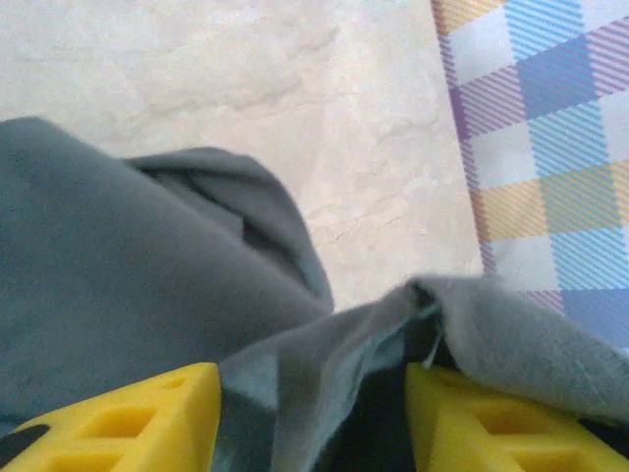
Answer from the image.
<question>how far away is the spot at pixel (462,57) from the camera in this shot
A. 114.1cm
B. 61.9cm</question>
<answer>B. 61.9cm</answer>
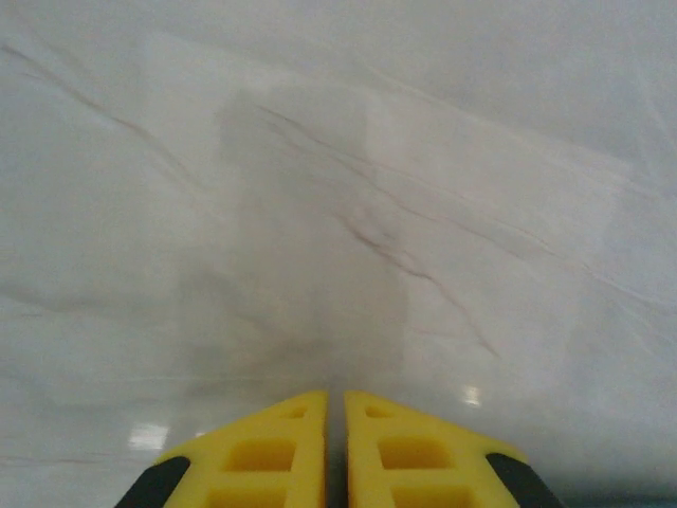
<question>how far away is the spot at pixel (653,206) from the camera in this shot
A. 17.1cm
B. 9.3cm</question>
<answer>B. 9.3cm</answer>
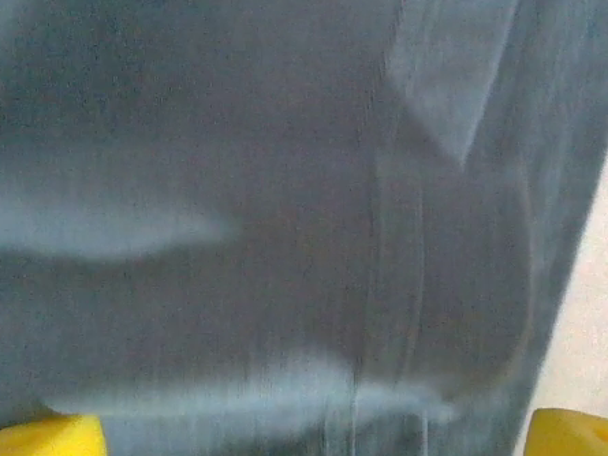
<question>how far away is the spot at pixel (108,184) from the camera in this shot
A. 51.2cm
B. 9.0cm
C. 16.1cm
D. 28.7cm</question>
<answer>B. 9.0cm</answer>
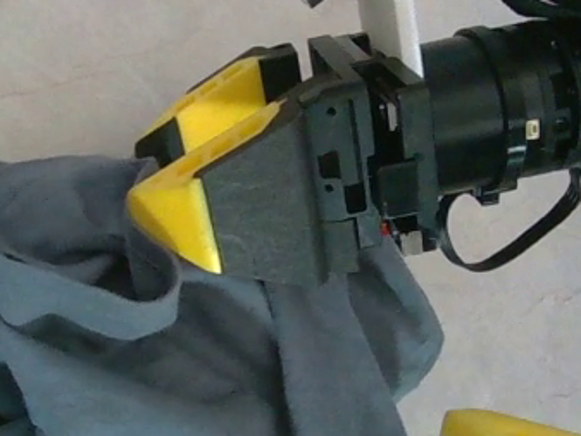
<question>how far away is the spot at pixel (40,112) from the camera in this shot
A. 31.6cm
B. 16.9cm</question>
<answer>A. 31.6cm</answer>
